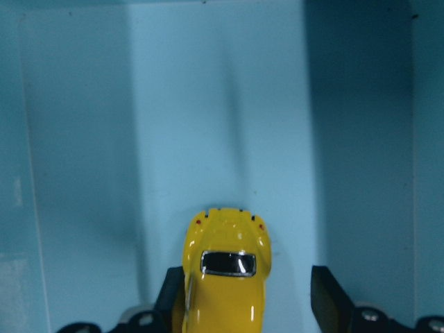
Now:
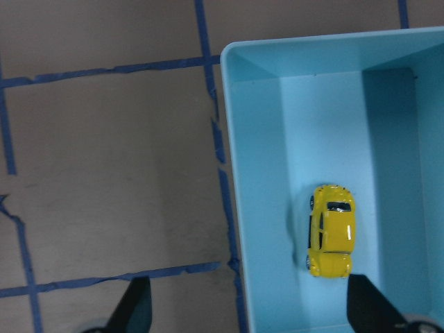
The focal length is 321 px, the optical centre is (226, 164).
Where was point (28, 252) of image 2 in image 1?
out of view
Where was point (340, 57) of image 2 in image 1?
out of view
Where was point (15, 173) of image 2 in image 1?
out of view
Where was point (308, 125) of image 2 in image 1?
[188, 109]
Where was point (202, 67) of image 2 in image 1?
out of view
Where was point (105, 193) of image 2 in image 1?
out of view
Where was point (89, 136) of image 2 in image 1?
out of view
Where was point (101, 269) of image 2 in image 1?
out of view
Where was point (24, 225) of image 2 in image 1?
out of view
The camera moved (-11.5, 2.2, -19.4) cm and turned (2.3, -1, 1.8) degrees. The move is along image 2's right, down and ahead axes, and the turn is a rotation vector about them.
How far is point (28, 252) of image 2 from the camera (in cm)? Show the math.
Match in image 1: out of view, so can't triangulate
Depth ≈ 37.1 cm
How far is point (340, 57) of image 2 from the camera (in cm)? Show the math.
Match in image 1: out of view, so can't triangulate
Depth ≈ 32.7 cm
